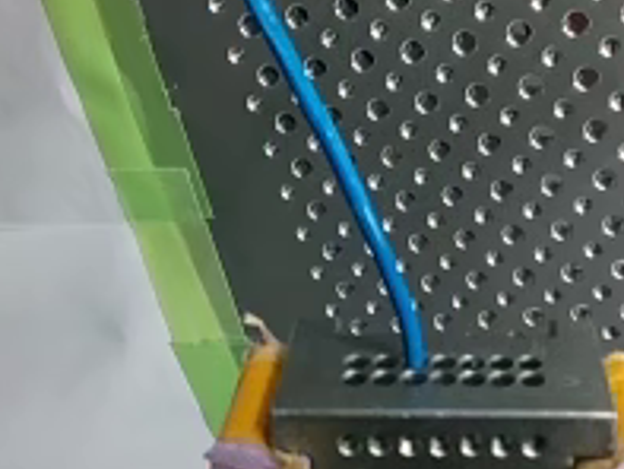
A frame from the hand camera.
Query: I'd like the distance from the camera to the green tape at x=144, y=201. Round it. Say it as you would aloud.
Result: seventeen inches
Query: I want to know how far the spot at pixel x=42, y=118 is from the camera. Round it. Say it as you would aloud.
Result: seventeen inches
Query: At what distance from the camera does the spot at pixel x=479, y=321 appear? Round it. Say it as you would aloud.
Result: sixteen inches
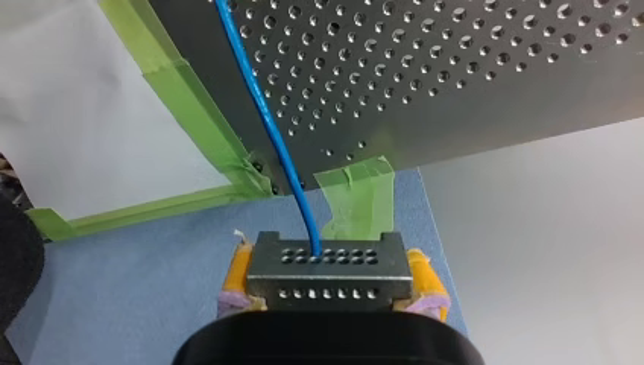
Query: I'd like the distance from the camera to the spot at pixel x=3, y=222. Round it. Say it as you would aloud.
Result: twenty-one inches
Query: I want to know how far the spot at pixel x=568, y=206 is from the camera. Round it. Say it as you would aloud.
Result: twenty-one inches
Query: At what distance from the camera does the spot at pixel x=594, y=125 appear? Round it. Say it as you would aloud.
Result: thirteen inches
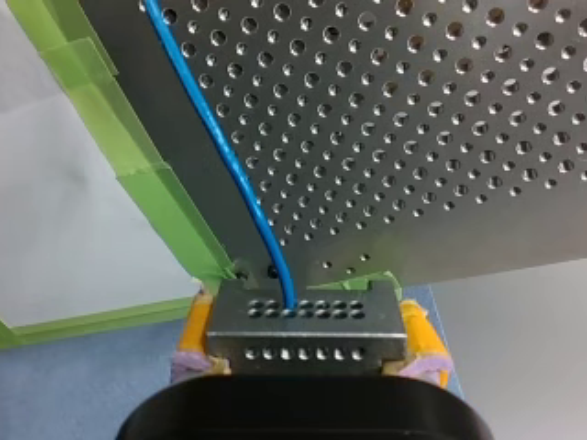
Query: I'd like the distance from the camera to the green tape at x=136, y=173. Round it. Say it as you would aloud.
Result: fifteen inches
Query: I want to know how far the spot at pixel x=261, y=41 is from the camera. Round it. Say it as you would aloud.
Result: twelve inches
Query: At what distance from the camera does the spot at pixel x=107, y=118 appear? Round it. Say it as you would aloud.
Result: fourteen inches
